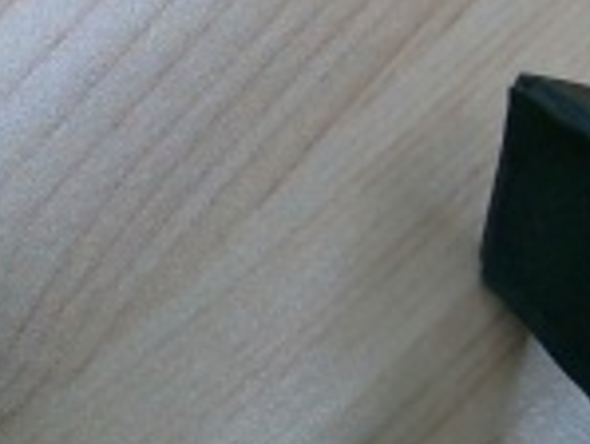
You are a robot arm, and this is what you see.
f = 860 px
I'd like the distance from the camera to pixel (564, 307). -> 0.087 meters
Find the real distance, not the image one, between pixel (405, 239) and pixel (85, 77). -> 0.044 meters
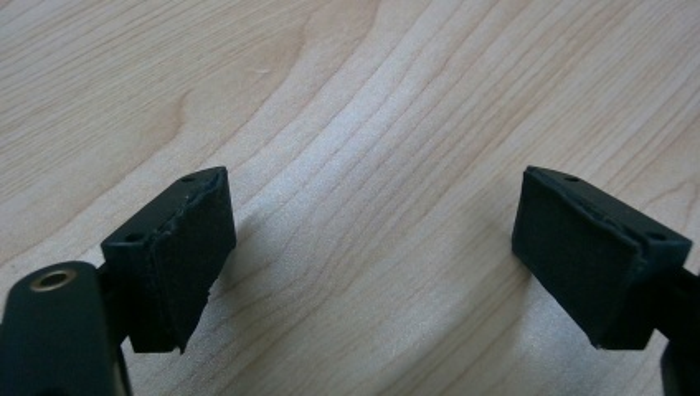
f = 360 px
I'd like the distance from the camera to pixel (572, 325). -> 0.094 meters
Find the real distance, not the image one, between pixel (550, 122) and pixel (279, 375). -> 0.113 meters
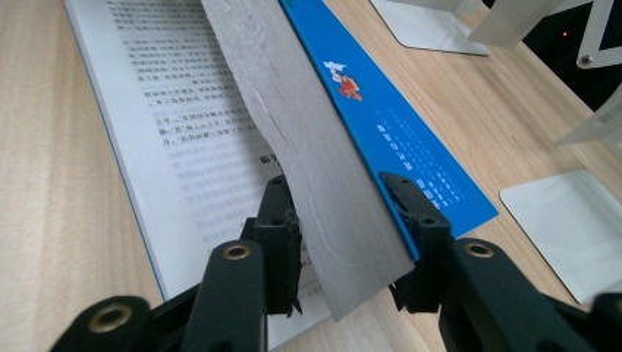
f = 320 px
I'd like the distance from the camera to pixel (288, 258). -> 0.073 meters
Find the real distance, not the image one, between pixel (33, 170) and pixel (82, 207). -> 0.029 meters
